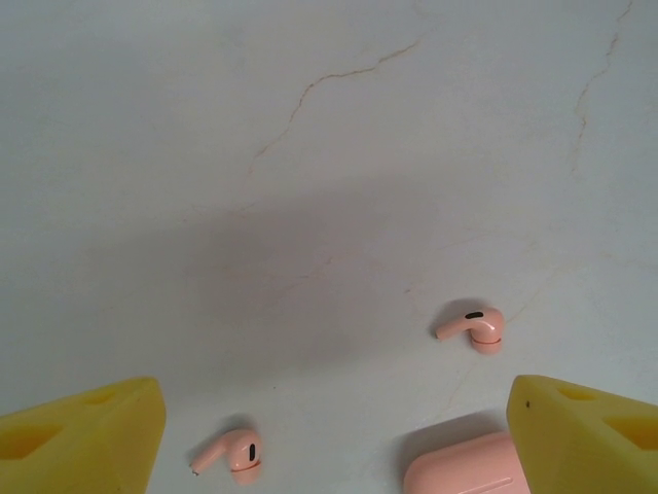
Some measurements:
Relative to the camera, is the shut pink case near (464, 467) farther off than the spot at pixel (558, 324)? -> no
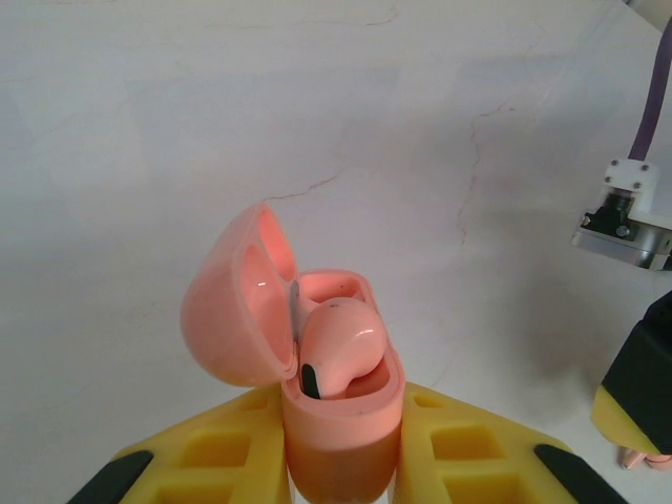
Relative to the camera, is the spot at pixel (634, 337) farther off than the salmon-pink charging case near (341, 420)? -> yes
